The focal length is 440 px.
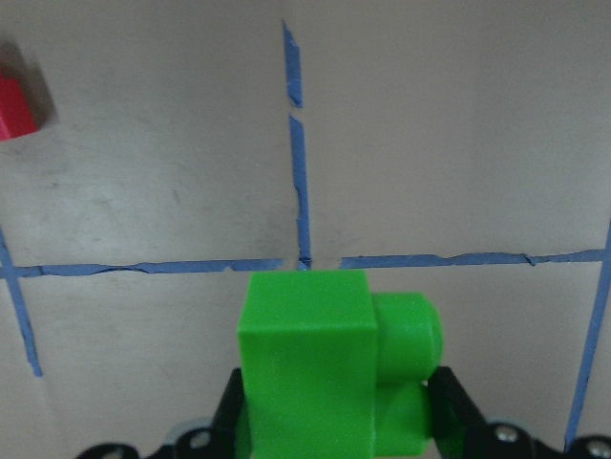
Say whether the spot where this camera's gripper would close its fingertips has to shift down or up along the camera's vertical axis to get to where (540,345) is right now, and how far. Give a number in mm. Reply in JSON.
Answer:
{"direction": "down", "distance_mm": 41}

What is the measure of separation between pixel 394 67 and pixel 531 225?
6.26 inches

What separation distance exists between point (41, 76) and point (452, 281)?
1.105 feet

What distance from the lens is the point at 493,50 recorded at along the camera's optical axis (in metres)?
0.295

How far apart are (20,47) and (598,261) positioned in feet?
1.477

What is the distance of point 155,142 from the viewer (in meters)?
0.319

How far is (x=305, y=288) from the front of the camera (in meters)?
0.138

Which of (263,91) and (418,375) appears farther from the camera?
(263,91)

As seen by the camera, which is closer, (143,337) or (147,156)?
(147,156)

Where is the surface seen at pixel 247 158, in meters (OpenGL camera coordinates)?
(-0.043, 0.052, -0.322)

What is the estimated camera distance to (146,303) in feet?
1.200

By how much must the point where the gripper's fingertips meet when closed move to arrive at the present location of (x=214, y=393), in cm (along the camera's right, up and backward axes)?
(-9.5, -8.9, -23.7)

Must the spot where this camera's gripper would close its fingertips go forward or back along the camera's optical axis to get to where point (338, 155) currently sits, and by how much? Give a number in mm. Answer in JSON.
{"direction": "forward", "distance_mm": 161}

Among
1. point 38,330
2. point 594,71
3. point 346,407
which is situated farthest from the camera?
point 38,330

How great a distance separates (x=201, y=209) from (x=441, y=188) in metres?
0.180

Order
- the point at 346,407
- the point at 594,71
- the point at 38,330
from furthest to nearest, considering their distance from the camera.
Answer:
the point at 38,330 → the point at 594,71 → the point at 346,407

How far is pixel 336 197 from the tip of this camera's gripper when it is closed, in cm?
19.1

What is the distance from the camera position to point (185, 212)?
0.337 meters

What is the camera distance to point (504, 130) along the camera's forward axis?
314 mm

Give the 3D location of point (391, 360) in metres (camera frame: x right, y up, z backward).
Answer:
(0.025, -0.038, -0.131)

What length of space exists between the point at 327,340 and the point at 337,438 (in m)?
0.036

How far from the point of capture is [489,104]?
0.308 m

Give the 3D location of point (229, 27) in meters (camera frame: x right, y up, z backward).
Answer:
(-0.051, 0.133, -0.292)

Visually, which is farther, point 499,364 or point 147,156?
point 499,364

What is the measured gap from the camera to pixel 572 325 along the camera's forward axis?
1.211ft

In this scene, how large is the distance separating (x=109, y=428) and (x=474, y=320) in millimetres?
345

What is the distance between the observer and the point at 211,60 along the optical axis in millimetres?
299
